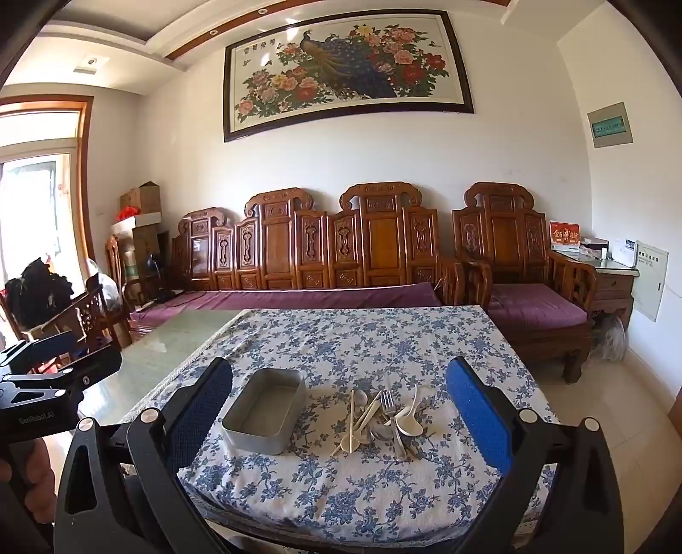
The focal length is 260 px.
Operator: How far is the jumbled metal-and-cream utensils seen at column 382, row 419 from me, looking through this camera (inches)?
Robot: 18.6in.
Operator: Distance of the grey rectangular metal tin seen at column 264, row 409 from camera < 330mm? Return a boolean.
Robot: False
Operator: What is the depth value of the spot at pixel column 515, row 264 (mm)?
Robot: 1428mm.
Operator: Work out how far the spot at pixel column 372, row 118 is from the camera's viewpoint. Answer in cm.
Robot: 147.9cm.
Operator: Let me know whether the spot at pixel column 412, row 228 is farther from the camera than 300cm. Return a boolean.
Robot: False
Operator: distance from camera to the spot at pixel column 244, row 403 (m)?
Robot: 0.503m.
